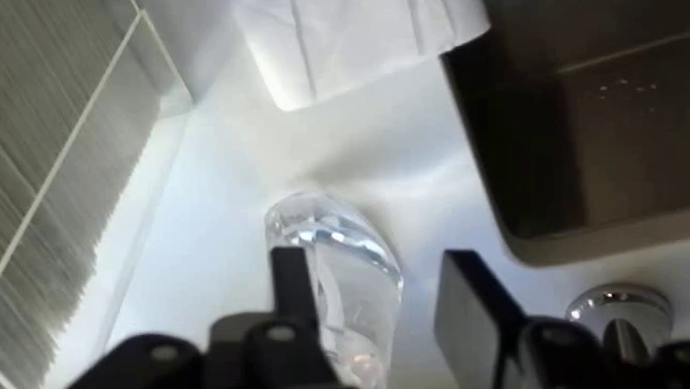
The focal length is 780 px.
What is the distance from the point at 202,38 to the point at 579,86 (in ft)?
0.852

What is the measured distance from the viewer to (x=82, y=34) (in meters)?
0.280

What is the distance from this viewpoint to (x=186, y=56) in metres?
0.319

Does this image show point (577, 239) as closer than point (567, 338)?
No

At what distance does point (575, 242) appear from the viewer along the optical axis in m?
0.389

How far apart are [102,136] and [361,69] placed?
10.6 centimetres

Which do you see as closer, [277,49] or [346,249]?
[277,49]

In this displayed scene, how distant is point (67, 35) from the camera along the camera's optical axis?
0.888 feet

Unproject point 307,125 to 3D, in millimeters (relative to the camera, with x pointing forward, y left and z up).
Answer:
(340, 17, 29)

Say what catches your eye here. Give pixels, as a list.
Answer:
- clear pump dispenser (357, 294)

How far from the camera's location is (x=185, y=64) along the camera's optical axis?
0.323 m

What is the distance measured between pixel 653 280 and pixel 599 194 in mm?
48

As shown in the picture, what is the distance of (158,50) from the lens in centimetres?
31.6

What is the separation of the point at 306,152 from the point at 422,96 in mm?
56

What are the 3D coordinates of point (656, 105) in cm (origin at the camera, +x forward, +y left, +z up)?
(45.4, -16.5, 4.7)

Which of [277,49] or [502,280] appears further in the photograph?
[502,280]

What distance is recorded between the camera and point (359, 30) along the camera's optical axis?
0.305 metres

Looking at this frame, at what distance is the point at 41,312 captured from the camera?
0.716 feet
